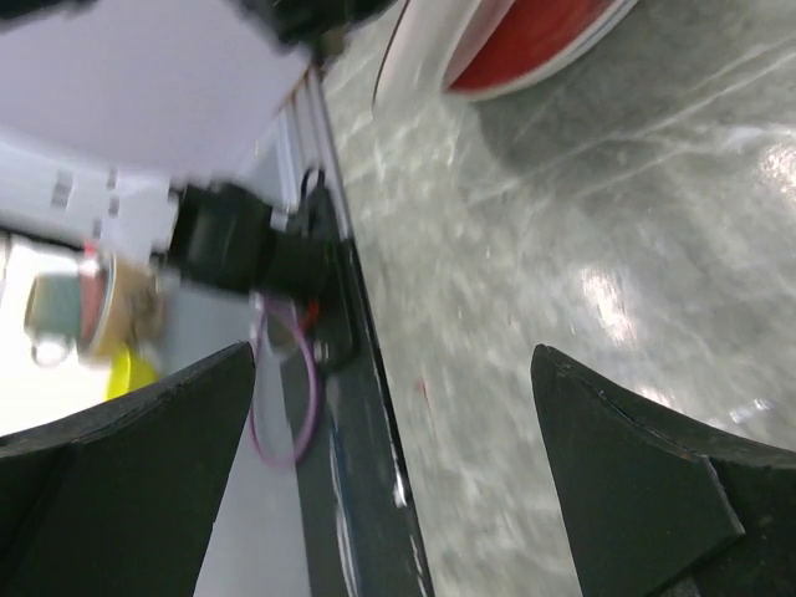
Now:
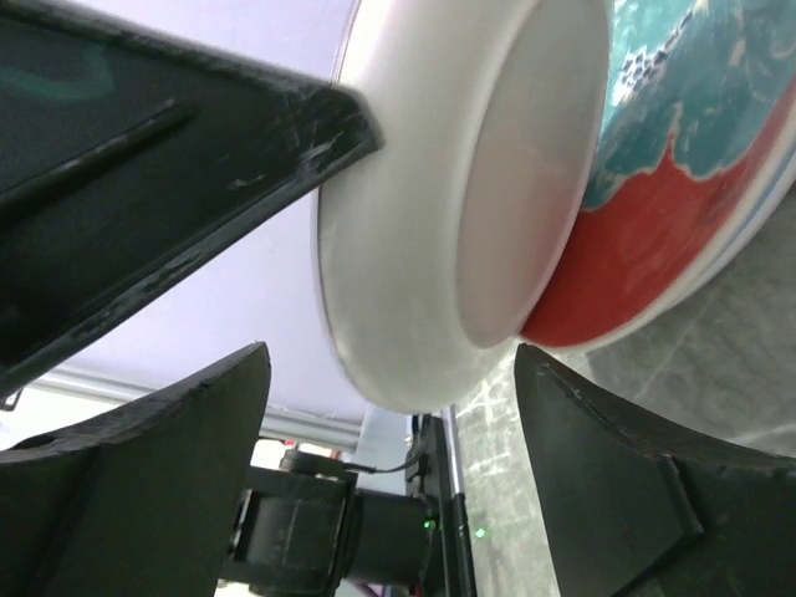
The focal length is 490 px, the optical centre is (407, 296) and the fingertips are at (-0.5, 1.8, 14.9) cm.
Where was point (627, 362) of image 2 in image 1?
[511, 116]
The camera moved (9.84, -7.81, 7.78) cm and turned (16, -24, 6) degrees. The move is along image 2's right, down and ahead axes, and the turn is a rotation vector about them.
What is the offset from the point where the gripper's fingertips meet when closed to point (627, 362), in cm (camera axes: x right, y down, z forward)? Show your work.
Match in image 1: (511, 116)
Lens distortion: small
With the camera's turn undone = (511, 116) rotated by (-16, 24, -6) degrees = (729, 220)
Parallax in y = 220 - 362 = -142 px
Pixels from centre = 220 - 296 = -76 px
Depth = (focal length · move down - pixels from centre · move ahead) / parallax = (490 · (-7.81) - (-76) · 7.78) / (-142) = (-3826.9 - (-591.28)) / (-142) = -3235.62 / (-142) = 22.8 cm
Right of the camera = (x - centre x) · depth / focal length = (627 - 407) · 22.8 / 490 = 10.2 cm
Down from the camera = (y - centre y) · depth / focal length = (362 - 296) · 22.8 / 490 = 3.1 cm
From the fingertips = (right, down, depth) - fingertips = (10.2, 3.1, 22.8) - (-0.5, 1.8, 14.9) = (10.7, 1.3, 7.9) cm
Between the fingers? no
